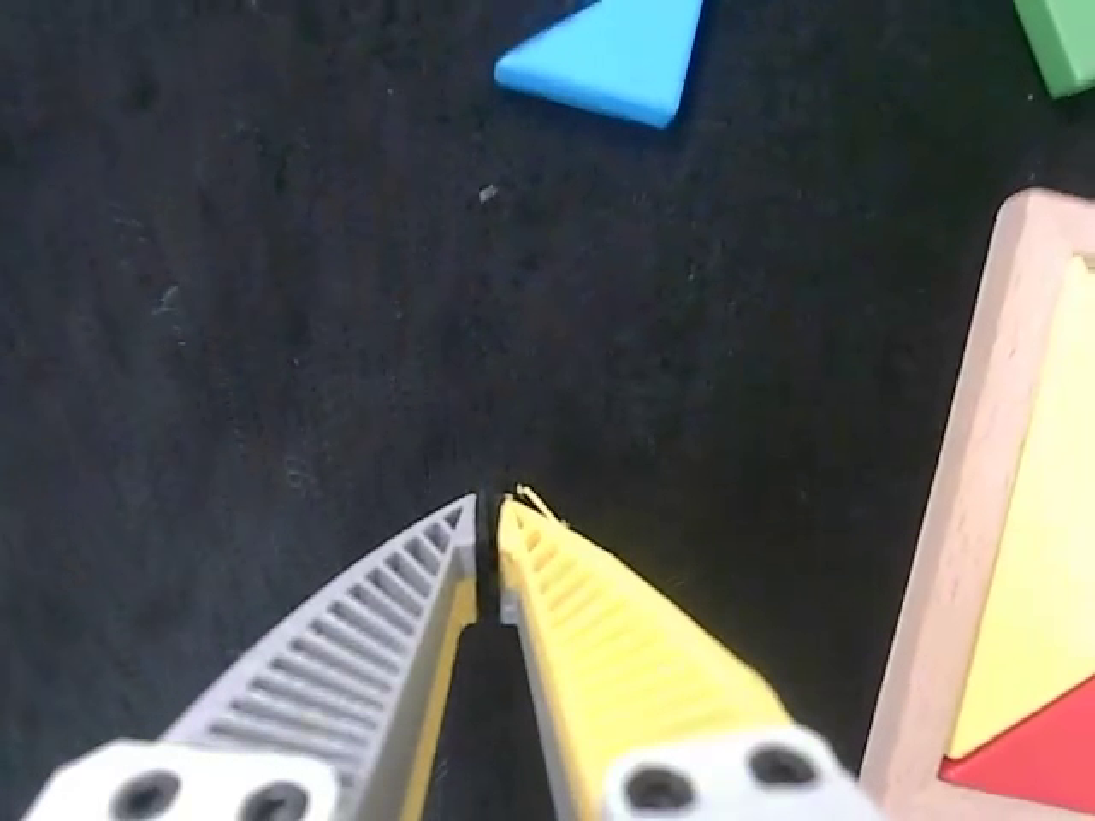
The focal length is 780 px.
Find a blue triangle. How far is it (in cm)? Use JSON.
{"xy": [613, 60], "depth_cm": 14.0}
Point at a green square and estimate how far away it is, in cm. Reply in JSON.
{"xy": [1066, 55], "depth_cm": 14.5}
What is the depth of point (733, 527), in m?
0.145
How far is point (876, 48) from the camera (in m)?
0.148
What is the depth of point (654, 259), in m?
0.145
